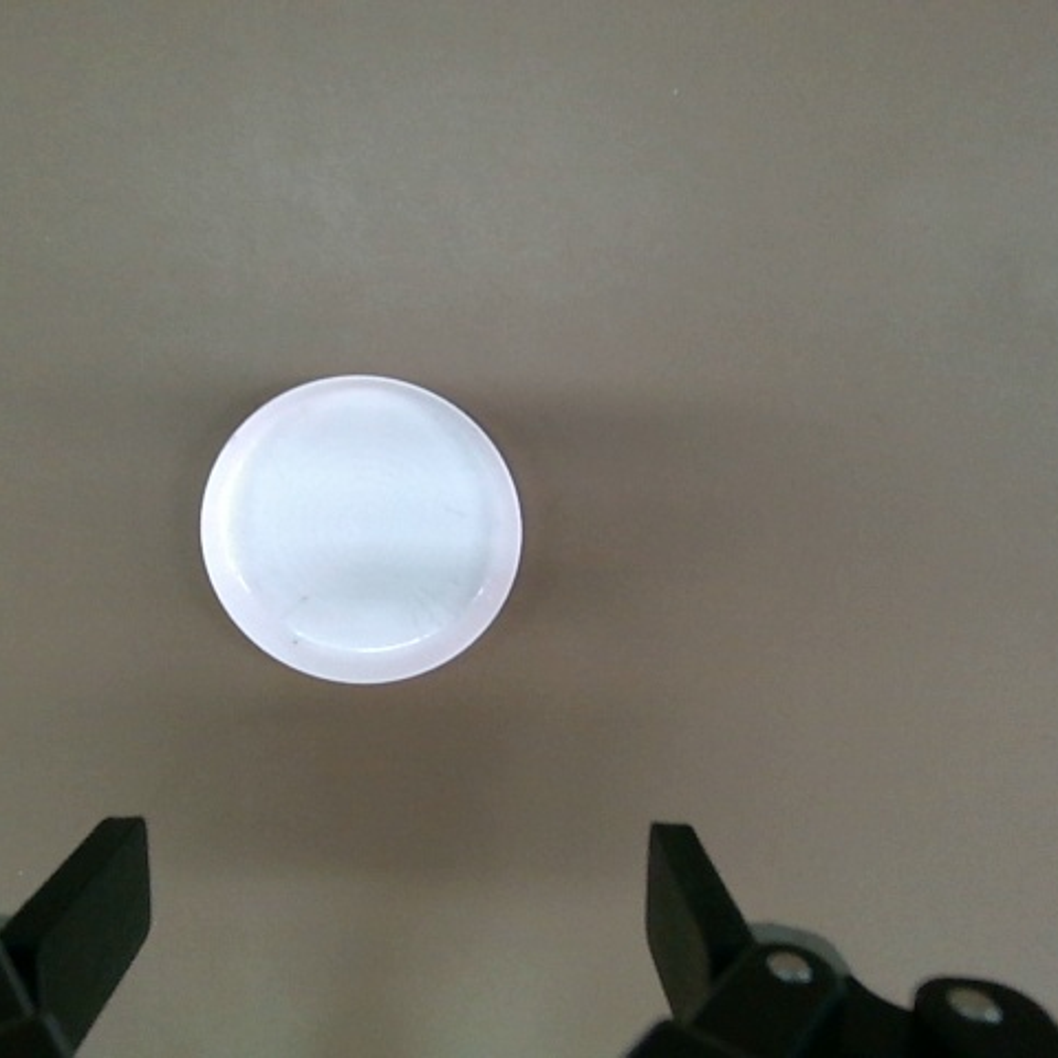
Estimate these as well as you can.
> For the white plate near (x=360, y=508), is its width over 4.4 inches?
yes
